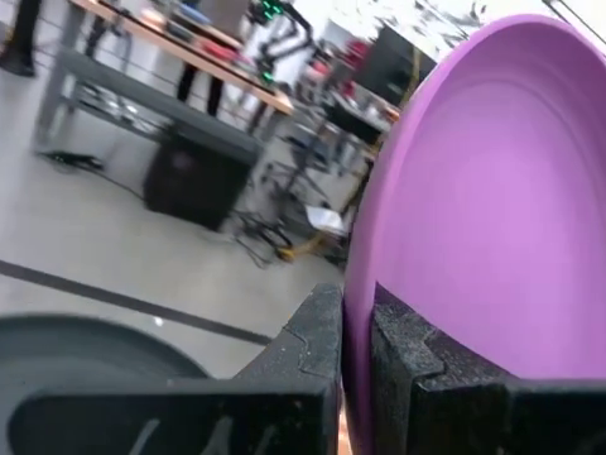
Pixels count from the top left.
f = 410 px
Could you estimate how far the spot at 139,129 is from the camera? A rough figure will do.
Roughly 2.6 m.
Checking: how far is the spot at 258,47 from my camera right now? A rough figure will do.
Roughly 2.7 m.
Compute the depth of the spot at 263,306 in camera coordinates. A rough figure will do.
Roughly 2.2 m.
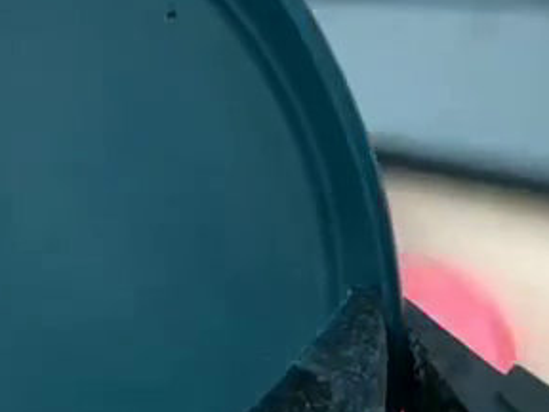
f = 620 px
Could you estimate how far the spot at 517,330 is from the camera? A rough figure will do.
Roughly 0.4 m.
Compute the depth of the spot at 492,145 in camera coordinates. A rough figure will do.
Roughly 0.5 m.
